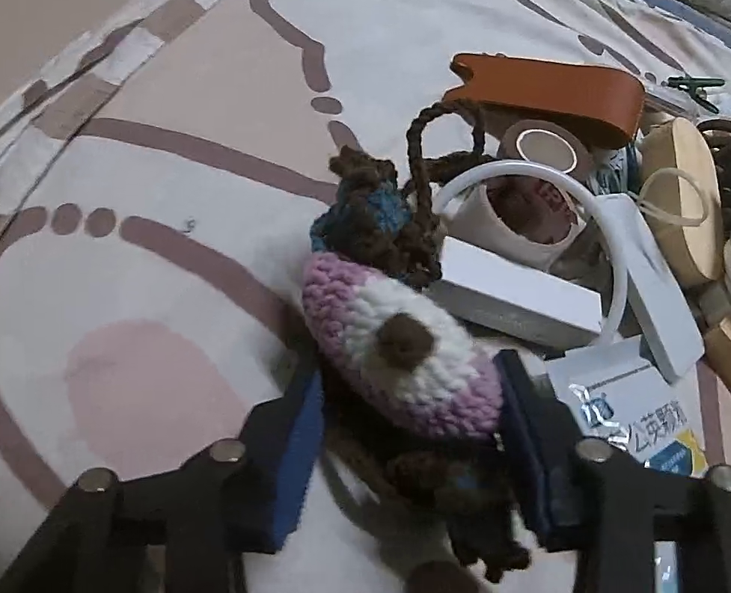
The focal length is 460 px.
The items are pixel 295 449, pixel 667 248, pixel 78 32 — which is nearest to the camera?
pixel 295 449

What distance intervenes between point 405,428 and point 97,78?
181mm

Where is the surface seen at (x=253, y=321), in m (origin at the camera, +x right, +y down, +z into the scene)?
(-0.033, 0.008, 0.135)

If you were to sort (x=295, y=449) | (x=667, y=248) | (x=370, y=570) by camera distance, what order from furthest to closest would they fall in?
(x=667, y=248) > (x=370, y=570) > (x=295, y=449)

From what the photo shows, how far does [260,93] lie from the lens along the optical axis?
181 millimetres

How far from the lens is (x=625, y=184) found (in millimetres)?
195

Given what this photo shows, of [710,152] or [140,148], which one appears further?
[710,152]

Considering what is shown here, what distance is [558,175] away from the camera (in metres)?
0.152

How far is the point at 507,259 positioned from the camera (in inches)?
5.95

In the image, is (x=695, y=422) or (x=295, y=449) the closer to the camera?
(x=295, y=449)

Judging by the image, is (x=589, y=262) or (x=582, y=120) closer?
(x=589, y=262)

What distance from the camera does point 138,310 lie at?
126mm

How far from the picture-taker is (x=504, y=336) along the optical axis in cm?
15.7

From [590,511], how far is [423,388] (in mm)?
45

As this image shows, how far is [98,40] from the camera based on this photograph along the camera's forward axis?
0.556ft

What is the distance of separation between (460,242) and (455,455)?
7.3 cm

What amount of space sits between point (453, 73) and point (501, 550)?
0.225m

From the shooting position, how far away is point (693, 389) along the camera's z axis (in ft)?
0.513

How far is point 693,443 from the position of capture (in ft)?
0.441

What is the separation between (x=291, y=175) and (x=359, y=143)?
36mm

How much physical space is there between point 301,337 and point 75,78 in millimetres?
149

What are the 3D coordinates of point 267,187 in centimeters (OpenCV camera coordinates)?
(-3.6, -3.8, 15.9)

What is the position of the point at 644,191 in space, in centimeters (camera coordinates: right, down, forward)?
(12.8, -4.6, 18.0)
